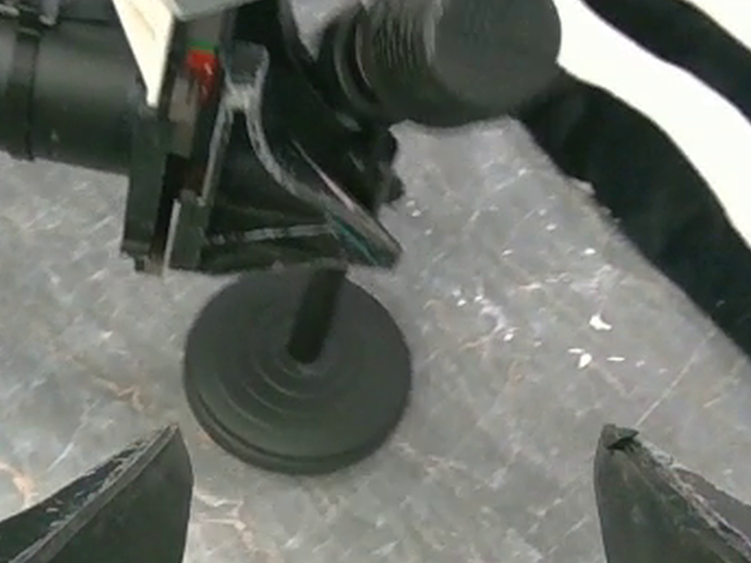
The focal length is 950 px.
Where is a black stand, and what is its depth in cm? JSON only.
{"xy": [300, 358], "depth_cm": 46.0}
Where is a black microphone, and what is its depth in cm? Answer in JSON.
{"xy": [442, 55], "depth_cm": 22.9}
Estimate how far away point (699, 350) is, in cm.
51.3
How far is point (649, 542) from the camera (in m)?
0.12
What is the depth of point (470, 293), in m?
0.51
